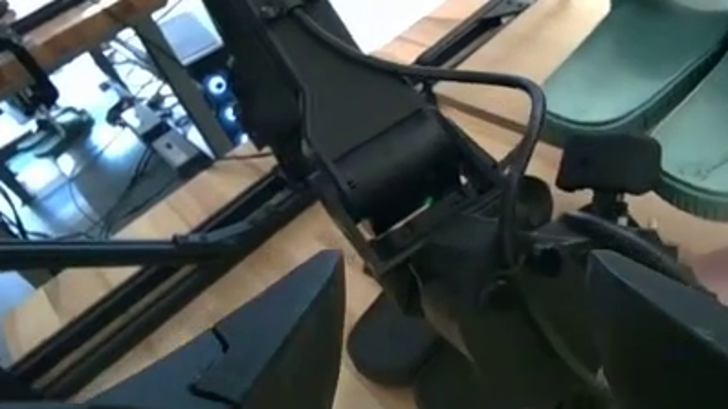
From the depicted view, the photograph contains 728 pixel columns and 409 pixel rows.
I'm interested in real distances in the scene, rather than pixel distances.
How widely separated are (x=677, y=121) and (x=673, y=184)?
0.052 m

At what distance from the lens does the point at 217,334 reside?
0.254 ft

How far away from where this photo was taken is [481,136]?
2.218ft

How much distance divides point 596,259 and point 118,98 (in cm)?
288.6

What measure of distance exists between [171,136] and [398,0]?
1.242 metres

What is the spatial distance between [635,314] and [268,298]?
0.053 metres

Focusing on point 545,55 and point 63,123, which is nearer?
point 545,55

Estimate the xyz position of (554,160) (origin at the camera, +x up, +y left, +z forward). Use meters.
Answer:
(0.046, -0.200, 0.607)

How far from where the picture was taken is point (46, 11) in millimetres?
1515

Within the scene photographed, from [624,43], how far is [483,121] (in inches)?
10.92

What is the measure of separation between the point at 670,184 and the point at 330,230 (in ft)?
1.275

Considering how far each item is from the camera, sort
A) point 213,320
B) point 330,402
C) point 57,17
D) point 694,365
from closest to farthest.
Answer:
point 694,365 < point 330,402 < point 213,320 < point 57,17

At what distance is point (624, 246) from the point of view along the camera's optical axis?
27.3 cm

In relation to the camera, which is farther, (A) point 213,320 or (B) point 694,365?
(A) point 213,320

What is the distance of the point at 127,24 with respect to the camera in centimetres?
156.0

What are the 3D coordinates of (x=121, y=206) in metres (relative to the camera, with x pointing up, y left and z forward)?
(-0.003, 0.877, 2.282)

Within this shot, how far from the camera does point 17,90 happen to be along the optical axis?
4.699 ft

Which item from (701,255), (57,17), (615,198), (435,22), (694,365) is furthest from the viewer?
(57,17)

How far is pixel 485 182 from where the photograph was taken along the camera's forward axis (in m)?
0.298

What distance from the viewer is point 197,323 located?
2.043 ft

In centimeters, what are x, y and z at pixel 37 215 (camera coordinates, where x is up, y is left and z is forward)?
(-3.8, 124.1, 241.6)

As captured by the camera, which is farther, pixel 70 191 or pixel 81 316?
pixel 70 191

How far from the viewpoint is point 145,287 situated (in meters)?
0.659
